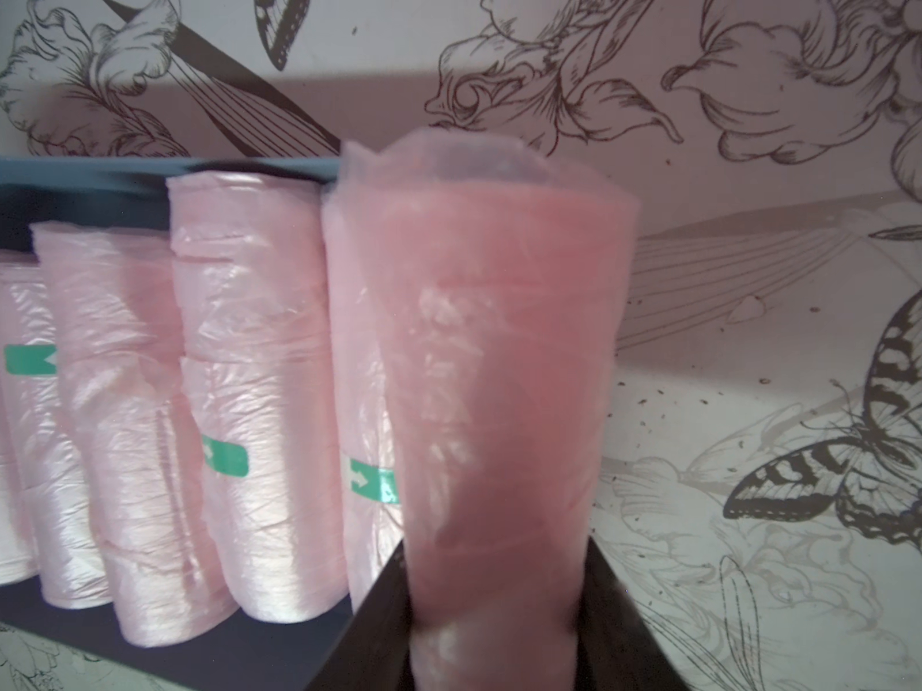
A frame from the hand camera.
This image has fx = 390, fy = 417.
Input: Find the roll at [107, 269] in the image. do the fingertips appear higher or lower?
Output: lower
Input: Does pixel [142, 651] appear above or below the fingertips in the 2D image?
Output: below
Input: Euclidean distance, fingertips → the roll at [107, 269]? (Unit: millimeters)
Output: 136mm
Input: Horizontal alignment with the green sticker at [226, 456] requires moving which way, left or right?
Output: left
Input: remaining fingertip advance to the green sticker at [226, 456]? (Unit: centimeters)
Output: 2.9cm
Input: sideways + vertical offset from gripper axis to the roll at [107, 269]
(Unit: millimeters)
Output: 116mm to the left, 54mm up
